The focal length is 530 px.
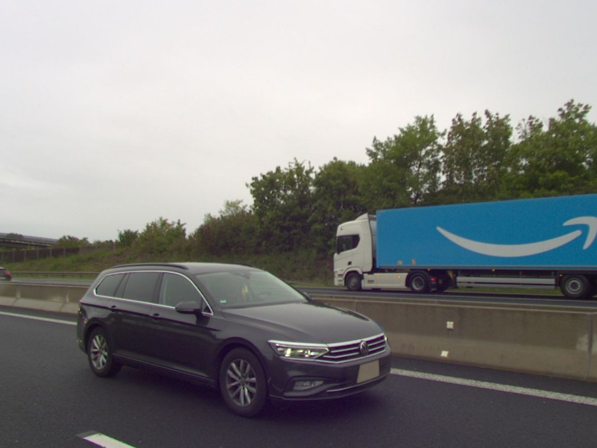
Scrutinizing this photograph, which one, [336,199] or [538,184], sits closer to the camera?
[538,184]

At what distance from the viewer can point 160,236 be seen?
198 ft

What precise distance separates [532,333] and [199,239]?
155 feet

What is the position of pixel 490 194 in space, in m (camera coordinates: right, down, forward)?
(12.53, -1.85, 34.58)

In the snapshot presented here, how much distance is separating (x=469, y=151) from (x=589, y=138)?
8.60 m

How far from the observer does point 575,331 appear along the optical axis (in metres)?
6.51

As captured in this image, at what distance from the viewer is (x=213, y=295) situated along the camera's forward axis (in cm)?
752

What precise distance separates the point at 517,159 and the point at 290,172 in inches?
761

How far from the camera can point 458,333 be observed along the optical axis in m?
7.46

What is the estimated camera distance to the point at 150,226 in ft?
205

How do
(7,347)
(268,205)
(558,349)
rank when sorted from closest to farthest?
(558,349) → (7,347) → (268,205)

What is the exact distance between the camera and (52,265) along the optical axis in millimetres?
70255

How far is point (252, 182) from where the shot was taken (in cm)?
4773

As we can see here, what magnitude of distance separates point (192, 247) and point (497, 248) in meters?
36.5

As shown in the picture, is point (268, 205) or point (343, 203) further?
point (268, 205)

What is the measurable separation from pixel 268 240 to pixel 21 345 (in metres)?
36.5

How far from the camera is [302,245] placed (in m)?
42.5

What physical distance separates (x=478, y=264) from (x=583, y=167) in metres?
14.1

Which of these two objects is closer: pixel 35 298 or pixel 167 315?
pixel 167 315

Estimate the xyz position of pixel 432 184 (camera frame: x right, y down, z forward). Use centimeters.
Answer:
(895, -251, 3528)

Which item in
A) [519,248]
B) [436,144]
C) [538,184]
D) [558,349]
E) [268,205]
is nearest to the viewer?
[558,349]

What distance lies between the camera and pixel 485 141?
118 ft

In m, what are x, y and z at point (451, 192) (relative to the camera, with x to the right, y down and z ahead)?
(10.70, -2.09, 37.02)
